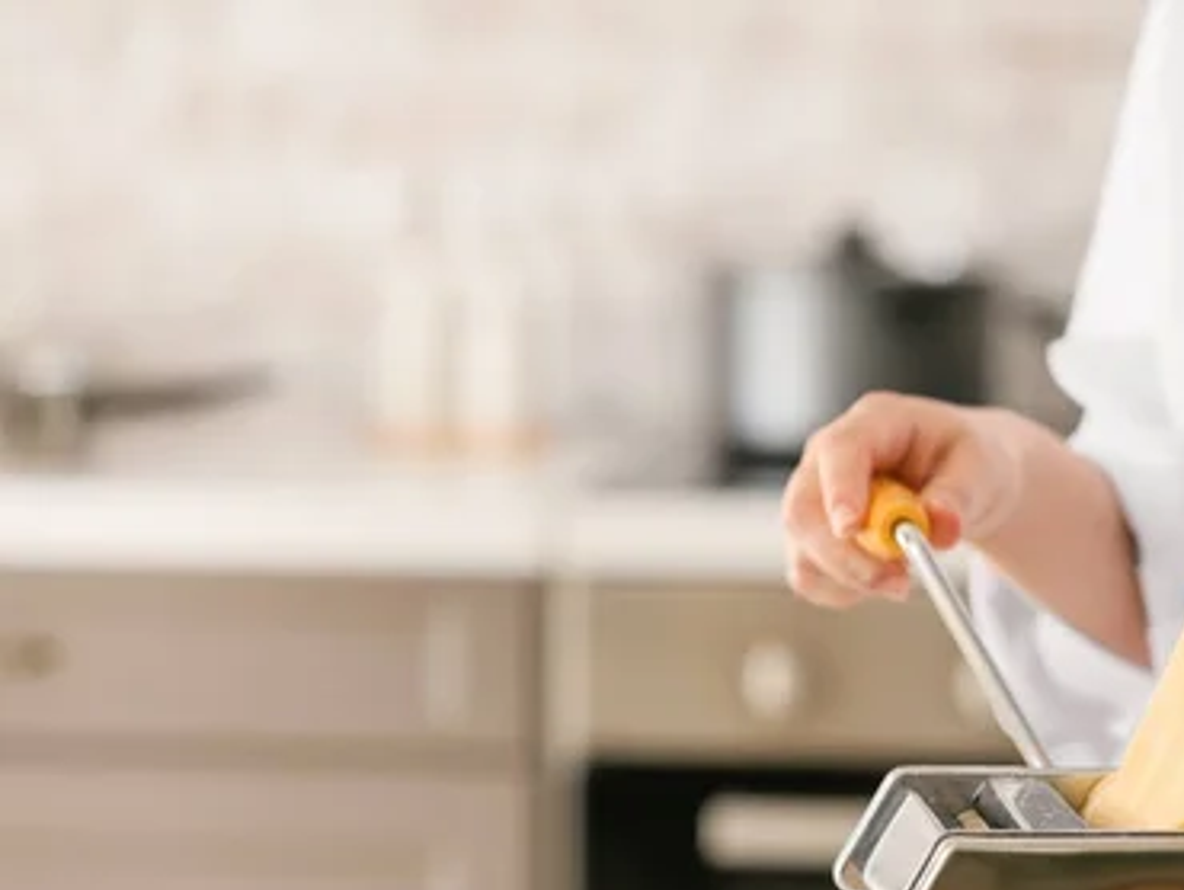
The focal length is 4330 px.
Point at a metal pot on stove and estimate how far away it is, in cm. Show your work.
Location: (846, 344)
Edge pixels: (718, 376), (1054, 308)
Span in pixels = √((1054 - 718)² + (376 - 308)²) = 343 px
Real span ≈ 26.7 cm
Depth = focal length · real span / span in pixels = 4330 · 26.7 / 343 = 337.1 cm
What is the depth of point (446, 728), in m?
3.177
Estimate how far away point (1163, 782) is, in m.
1.737
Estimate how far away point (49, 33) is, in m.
3.659
